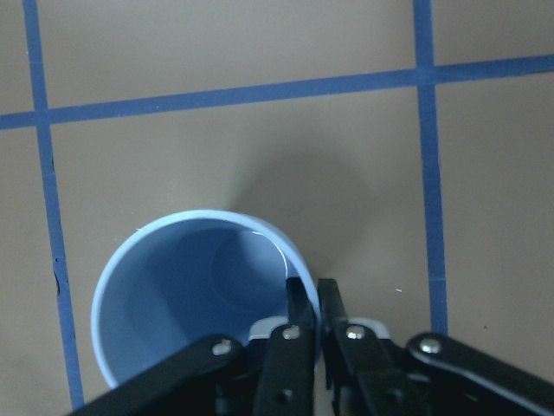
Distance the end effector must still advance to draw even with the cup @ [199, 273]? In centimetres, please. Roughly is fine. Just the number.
6

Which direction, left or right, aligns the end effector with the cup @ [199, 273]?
left

